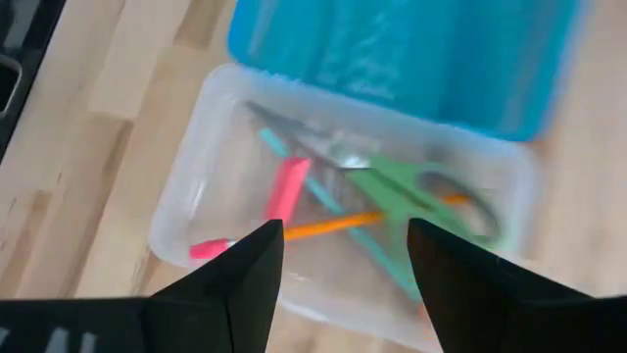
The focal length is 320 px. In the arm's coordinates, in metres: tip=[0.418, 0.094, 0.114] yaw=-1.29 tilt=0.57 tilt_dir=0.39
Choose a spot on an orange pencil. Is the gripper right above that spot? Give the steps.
Orange pencil: at (334, 227)
Going straight down, the gripper lands at: (347, 236)
Error right in the picture ≈ -0.008 m
Error up in the picture ≈ 0.005 m
Picture right, in the arm's axes = (cos(yaw), sin(yaw)) = (cos(-1.29), sin(-1.29)) = (0.277, -0.961)
Picture up, in the arm's axes = (-sin(yaw), cos(yaw)) = (0.961, 0.277)
Move = error right · picture right + error up · picture up = -0.008 · (0.277, -0.961) + 0.005 · (0.961, 0.277) = (0.003, 0.009) m
New position = tip + move = (0.418, 0.094) + (0.003, 0.009) = (0.421, 0.103) m
Distance to move = √(0.003² + 0.009²) = 0.009 m
Lined up (within 0.02 m)? 0.009 < 0.02, so yes
